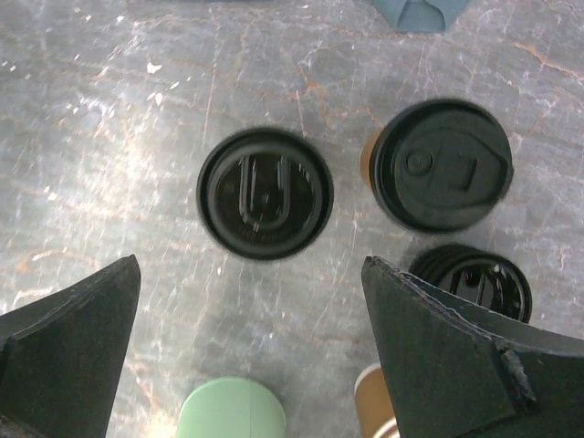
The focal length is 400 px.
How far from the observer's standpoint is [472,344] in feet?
0.257

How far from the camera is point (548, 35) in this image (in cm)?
34.3

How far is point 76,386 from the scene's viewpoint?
0.302 ft

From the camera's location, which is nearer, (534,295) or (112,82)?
(112,82)

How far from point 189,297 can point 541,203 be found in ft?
1.074

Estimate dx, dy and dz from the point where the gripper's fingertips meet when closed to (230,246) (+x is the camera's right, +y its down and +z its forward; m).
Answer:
(-0.024, 0.000, 0.101)

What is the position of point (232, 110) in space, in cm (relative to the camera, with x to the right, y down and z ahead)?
(-5.1, -9.1, 33.1)

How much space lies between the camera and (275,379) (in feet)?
1.248

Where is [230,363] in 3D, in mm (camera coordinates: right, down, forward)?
(-60, 139, 374)

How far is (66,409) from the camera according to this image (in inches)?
3.44

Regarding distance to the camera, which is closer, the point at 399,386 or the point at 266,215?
the point at 399,386

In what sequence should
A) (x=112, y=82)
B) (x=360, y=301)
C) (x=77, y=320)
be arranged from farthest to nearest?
(x=360, y=301) > (x=112, y=82) > (x=77, y=320)

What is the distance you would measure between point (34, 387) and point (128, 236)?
0.285m

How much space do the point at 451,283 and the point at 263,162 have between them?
0.192 m

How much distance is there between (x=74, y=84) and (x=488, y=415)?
0.357 m

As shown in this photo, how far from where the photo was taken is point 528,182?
366 mm

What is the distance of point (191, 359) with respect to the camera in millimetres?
369

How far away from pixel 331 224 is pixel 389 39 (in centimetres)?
16.1

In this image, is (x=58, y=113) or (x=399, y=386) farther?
(x=58, y=113)

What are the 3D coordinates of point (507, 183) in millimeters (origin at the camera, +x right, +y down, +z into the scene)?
(129, -21, 249)

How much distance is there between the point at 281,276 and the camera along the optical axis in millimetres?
362

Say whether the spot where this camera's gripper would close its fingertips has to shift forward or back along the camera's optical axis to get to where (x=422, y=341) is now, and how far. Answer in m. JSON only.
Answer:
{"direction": "back", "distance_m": 0.048}

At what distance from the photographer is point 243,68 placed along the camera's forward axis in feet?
1.067

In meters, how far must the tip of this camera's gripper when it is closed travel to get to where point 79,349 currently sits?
0.068

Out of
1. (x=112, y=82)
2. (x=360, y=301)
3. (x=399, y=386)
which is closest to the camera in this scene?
(x=399, y=386)

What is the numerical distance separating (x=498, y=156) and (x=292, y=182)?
4.91 inches

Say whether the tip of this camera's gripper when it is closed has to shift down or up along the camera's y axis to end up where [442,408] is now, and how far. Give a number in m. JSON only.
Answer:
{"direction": "down", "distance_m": 0.025}
